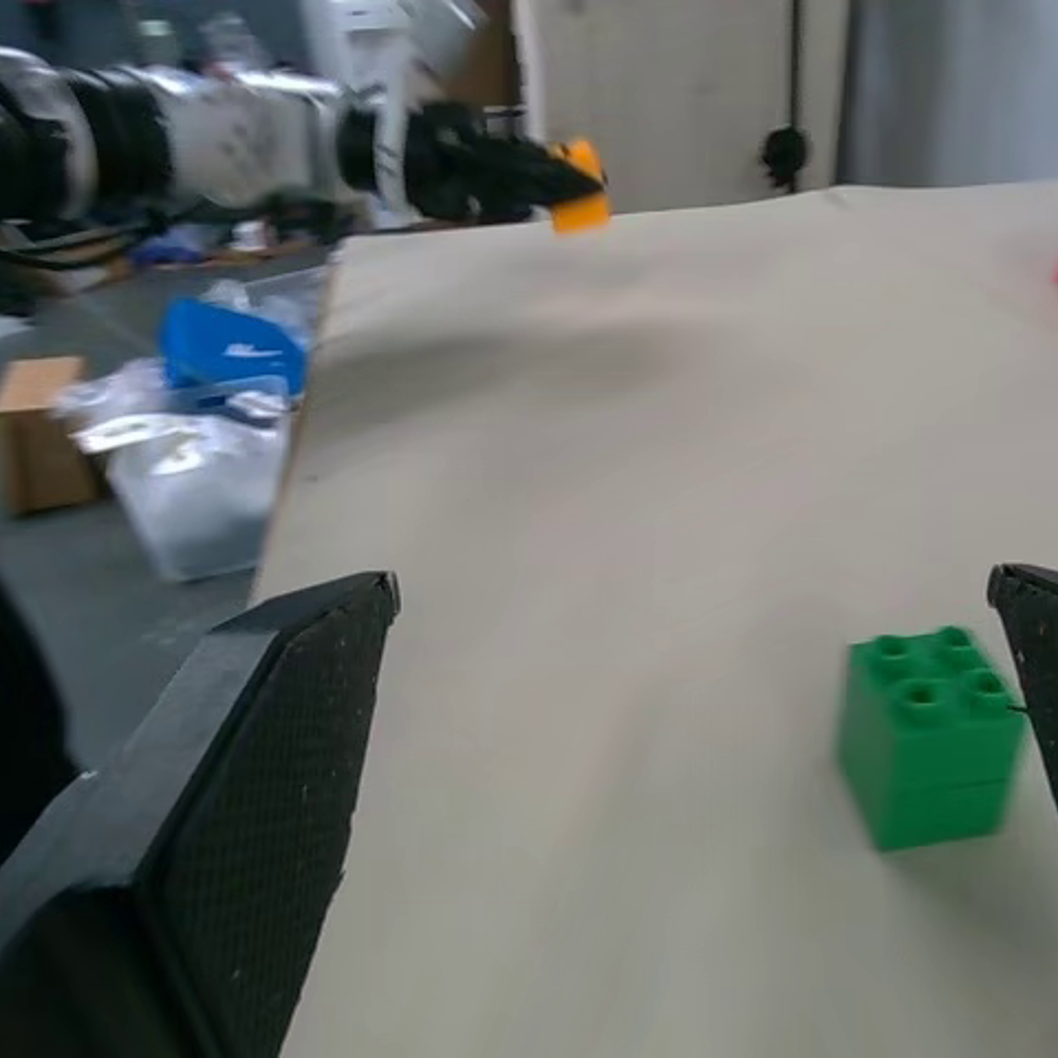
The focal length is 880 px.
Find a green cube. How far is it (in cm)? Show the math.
Location: (931, 737)
Opposite edges: (916, 636), (948, 841)
Apparent size = √((948 − 916)² + (841 − 636)²) = 207 px
Real size ≈ 4.7 cm
Depth = focal length × real size ÷ apparent size = 880 × 4.7 ÷ 207 = 20.0 cm
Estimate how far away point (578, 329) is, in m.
0.474
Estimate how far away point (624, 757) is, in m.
0.221
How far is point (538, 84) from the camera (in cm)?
111.4
